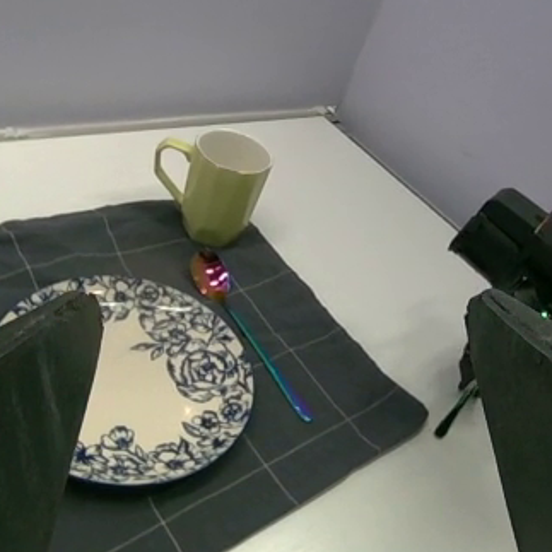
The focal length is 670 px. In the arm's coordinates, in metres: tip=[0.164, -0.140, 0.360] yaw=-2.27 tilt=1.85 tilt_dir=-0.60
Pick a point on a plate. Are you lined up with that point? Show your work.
Plate: at (146, 371)
Where the gripper would land, going straight down: below the image
Error right in the image ≈ -0.024 m
Error up in the image ≈ 0.283 m
Image right, in the arm's axes = (cos(yaw), sin(yaw)) = (cos(-2.27), sin(-2.27)) = (-0.644, -0.765)
Image up, in the arm's axes = (-sin(yaw), cos(yaw)) = (0.765, -0.644)
Move = error right × image right + error up × image up = -0.024 × (-0.644, -0.765) + 0.283 × (0.765, -0.644) = (0.232, -0.164) m
Goal = tip + move = (0.164, -0.140) + (0.232, -0.164) = (0.396, -0.304) m
Length of the move = √(0.232² + (-0.164)²) = 0.284 m
Lined up (within 0.02 m)? 0.284 ≥ 0.02, so no
